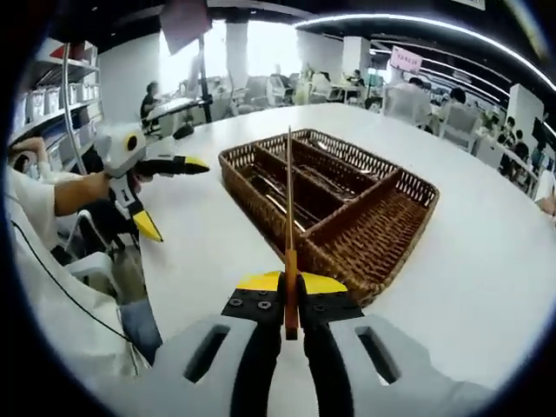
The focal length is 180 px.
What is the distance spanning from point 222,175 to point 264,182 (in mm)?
85

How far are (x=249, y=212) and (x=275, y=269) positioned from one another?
4.20 inches

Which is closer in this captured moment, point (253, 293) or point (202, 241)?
point (253, 293)

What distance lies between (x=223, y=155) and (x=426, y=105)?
2.311m

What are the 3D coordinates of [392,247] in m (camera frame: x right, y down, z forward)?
(0.143, 0.073, 0.216)

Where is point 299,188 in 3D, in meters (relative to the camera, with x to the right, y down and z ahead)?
(0.019, -0.010, 0.299)

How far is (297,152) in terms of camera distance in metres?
0.404

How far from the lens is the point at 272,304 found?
7.5cm

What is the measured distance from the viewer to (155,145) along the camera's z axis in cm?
57.1

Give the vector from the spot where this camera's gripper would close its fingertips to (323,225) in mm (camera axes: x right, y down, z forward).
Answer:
(29, -20, 72)

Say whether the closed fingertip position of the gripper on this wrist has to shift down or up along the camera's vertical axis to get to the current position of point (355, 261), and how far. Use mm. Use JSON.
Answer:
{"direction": "down", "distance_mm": 28}

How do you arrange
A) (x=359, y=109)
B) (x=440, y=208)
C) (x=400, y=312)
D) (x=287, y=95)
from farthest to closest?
1. (x=287, y=95)
2. (x=359, y=109)
3. (x=440, y=208)
4. (x=400, y=312)

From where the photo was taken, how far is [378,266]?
195mm

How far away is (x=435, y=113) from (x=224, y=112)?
2.802 metres

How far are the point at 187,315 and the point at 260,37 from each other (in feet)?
16.373

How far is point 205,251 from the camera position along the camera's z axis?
22.6 centimetres

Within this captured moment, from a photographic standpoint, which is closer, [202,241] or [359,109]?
[202,241]

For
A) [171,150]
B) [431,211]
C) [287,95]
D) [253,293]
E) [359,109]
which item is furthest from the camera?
[287,95]

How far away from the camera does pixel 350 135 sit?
578mm

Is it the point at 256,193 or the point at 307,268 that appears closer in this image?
the point at 307,268

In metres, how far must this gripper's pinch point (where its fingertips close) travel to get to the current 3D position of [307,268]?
0.069

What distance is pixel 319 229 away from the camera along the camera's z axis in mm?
198

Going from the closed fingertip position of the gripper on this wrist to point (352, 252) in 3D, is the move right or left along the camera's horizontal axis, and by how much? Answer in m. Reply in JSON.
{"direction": "right", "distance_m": 0.071}

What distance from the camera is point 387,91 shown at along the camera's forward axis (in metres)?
1.722

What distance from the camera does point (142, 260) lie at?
0.651 ft

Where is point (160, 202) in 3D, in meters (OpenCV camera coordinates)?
(-0.256, 0.018, 0.305)

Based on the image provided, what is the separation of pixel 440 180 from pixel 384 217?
0.949ft
